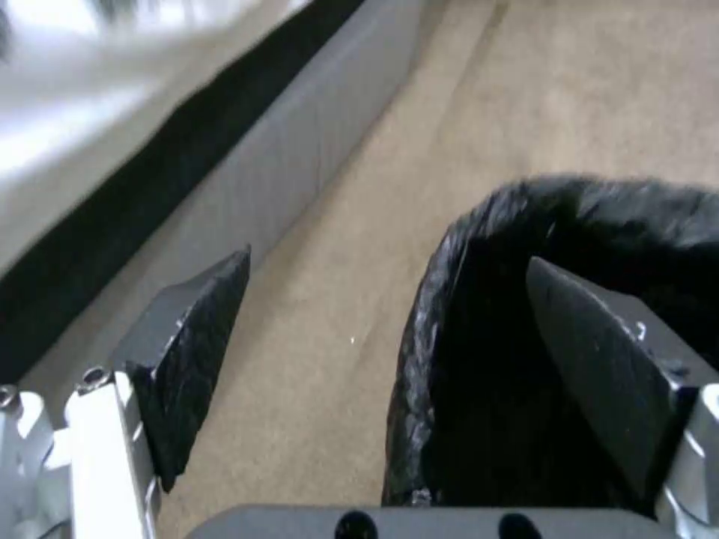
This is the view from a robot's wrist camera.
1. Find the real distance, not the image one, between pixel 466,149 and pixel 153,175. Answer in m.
0.589 metres
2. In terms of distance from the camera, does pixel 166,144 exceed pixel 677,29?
nope
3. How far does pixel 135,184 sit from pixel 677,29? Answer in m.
1.290 metres
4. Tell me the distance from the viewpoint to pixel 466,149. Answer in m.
0.750 metres
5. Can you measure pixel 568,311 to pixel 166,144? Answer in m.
0.369 metres
